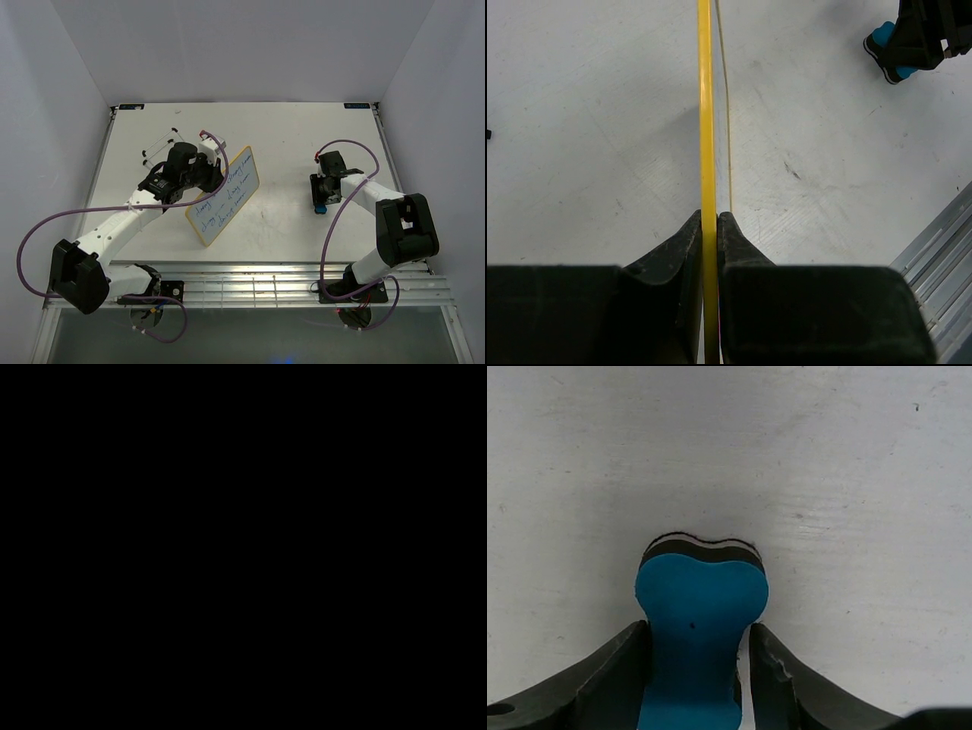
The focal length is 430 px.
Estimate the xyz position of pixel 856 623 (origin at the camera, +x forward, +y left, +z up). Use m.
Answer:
(0.155, -0.046, -0.028)

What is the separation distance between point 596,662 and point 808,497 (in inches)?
3.13

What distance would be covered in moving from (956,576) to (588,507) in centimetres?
12.5

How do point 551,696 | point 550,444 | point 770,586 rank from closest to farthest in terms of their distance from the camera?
point 551,696 → point 550,444 → point 770,586

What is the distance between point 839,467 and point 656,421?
0.056 m

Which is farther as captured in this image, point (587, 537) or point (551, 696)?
point (587, 537)

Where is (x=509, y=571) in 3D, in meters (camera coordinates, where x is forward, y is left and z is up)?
(0.142, 0.074, -0.008)

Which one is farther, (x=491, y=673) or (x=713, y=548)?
(x=491, y=673)

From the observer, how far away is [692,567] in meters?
0.121

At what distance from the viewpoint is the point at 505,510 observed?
0.134 metres

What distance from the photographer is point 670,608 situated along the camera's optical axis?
12.6 cm

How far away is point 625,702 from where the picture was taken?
11.0cm

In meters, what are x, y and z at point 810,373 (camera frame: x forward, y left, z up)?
(0.123, -0.022, 0.048)

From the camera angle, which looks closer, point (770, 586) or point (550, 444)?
point (550, 444)

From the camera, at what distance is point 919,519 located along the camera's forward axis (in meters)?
0.141

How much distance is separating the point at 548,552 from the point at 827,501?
0.300ft

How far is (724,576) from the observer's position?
122mm

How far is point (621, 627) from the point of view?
152 mm

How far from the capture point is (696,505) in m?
0.136

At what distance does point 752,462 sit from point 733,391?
0.80 inches

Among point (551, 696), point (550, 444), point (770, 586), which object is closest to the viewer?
point (551, 696)

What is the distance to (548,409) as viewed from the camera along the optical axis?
12.3 centimetres

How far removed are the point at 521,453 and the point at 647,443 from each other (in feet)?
0.122
